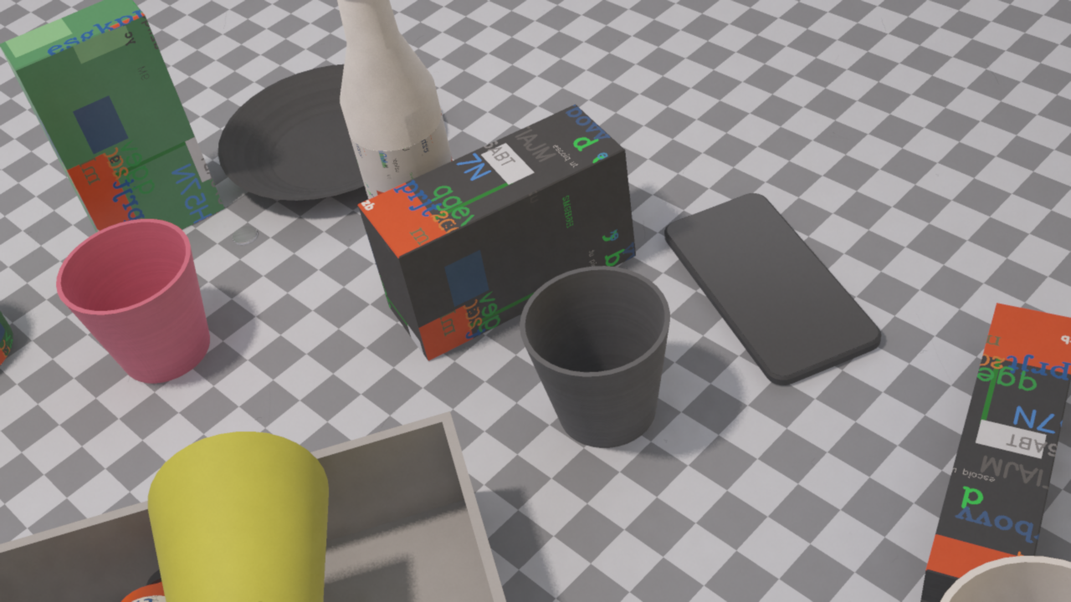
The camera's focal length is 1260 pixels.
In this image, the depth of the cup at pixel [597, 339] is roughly seven hundred sixty-three millimetres.
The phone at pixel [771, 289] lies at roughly eight hundred two millimetres from the camera.
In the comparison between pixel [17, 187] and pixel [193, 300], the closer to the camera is pixel [193, 300].
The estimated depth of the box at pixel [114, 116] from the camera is eight hundred fifty millimetres.
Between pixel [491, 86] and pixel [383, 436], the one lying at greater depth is pixel [491, 86].
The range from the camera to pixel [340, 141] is nine hundred seventy-six millimetres.
